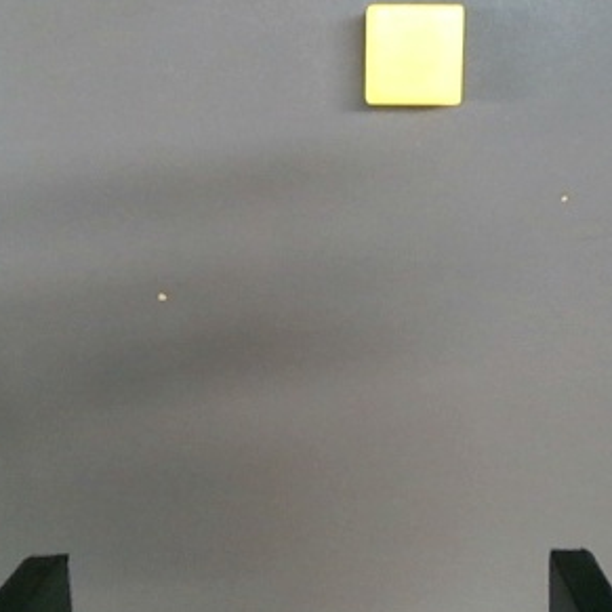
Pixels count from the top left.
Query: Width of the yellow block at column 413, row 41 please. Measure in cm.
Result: Best guess: 4.7 centimeters.
